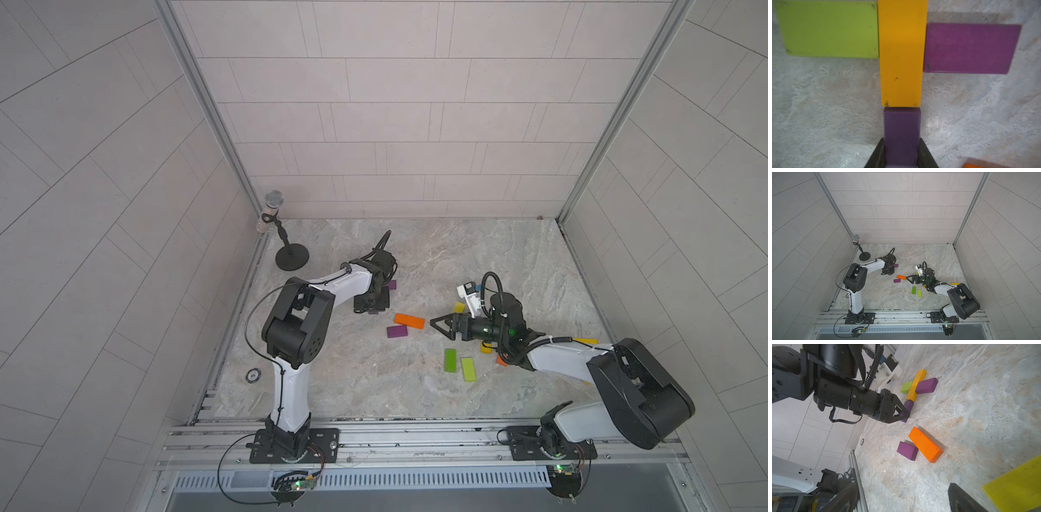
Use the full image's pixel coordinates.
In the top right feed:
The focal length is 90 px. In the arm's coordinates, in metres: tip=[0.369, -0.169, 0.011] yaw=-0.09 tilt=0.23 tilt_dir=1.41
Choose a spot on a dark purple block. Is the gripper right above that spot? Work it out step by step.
Dark purple block: at (901, 127)
Going straight down, the gripper lands at: (902, 141)
Gap right in the picture ≈ -0.001 m
Gap up in the picture ≈ 0.027 m
Picture right, in the arm's axes = (cos(yaw), sin(yaw)) = (cos(-0.09), sin(-0.09)) = (0.996, -0.090)
Picture up, in the arm's axes = (-sin(yaw), cos(yaw)) = (0.090, 0.996)
Move = gap right × picture right + gap up × picture up = -0.001 × (0.996, -0.090) + 0.027 × (0.090, 0.996) = (0.001, 0.027) m
Target = tip + move = (0.369, -0.169) + (0.001, 0.027) = (0.370, -0.142) m
Distance to move = √(0.001² + 0.027²) = 0.027 m
Lined up (within 0.02 m)? 0.027 ≥ 0.02, so no
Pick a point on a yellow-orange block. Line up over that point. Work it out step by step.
Yellow-orange block: at (900, 55)
Going straight down, the gripper lands at: (902, 141)
Gap right in the picture ≈ -0.002 m
Gap up in the picture ≈ 0.077 m
Picture right, in the arm's axes = (cos(yaw), sin(yaw)) = (cos(-0.09), sin(-0.09)) = (0.996, -0.090)
Picture up, in the arm's axes = (-sin(yaw), cos(yaw)) = (0.090, 0.996)
Move = gap right × picture right + gap up × picture up = -0.002 × (0.996, -0.090) + 0.077 × (0.090, 0.996) = (0.005, 0.077) m
Target = tip + move = (0.369, -0.169) + (0.005, 0.077) = (0.374, -0.092) m
Distance to move = √(0.005² + 0.077²) = 0.077 m
Lined up before moving (within 0.02 m)? 0.077 ≥ 0.02, so no
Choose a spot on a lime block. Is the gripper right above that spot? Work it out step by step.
Lime block: at (830, 29)
Going straight down, the gripper lands at: (902, 141)
Gap right in the picture ≈ -0.044 m
Gap up in the picture ≈ 0.091 m
Picture right, in the arm's axes = (cos(yaw), sin(yaw)) = (cos(-0.09), sin(-0.09)) = (0.996, -0.090)
Picture up, in the arm's axes = (-sin(yaw), cos(yaw)) = (0.090, 0.996)
Move = gap right × picture right + gap up × picture up = -0.044 × (0.996, -0.090) + 0.091 × (0.090, 0.996) = (-0.036, 0.095) m
Target = tip + move = (0.369, -0.169) + (-0.036, 0.095) = (0.333, -0.074) m
Distance to move = √((-0.036)² + 0.095²) = 0.102 m
Lined up (within 0.02 m)? 0.102 ≥ 0.02, so no
